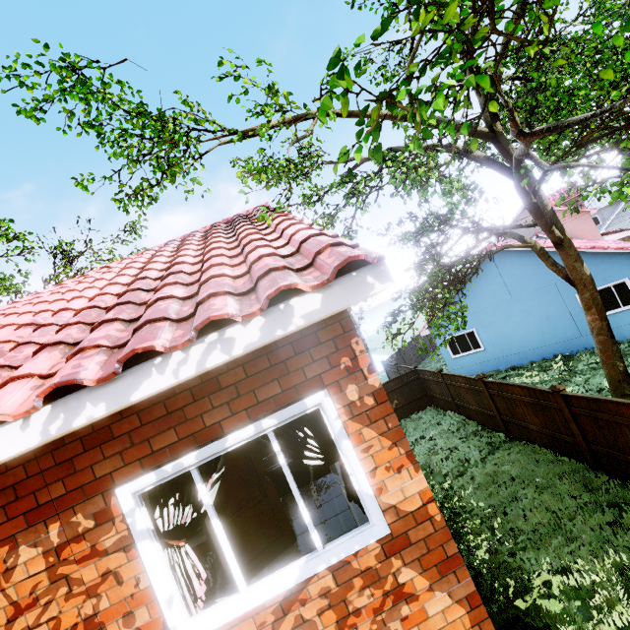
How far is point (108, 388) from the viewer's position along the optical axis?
2217 millimetres

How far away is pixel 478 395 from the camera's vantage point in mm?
12461

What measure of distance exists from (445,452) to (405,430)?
3.82 meters

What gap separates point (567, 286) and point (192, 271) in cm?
1865

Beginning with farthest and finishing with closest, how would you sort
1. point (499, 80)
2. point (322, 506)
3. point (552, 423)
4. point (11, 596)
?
point (552, 423) → point (499, 80) → point (322, 506) → point (11, 596)

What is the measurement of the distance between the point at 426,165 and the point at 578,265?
5.18 metres

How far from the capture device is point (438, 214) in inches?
563

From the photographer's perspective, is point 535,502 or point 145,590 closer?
point 145,590

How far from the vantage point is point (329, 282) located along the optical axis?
2.40 meters

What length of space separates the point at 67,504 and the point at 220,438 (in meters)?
1.36

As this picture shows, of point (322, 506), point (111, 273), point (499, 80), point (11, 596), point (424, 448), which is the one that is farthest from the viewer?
point (424, 448)

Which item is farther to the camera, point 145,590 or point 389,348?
point 389,348

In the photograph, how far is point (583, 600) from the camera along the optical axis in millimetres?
5715

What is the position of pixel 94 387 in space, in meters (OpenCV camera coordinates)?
(-1.55, 0.51, 2.21)

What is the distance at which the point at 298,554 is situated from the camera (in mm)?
4254

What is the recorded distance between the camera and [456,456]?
1170 cm

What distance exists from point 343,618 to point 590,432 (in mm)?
8504

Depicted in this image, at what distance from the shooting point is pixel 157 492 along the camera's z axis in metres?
2.91

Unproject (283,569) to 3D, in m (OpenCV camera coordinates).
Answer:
(-0.28, 2.26, 2.79)

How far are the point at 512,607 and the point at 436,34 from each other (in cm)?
1148

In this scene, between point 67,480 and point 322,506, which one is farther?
point 322,506

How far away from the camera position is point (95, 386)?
7.26 ft

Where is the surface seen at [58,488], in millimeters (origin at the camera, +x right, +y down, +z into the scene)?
(-2189, 1483, 2689)
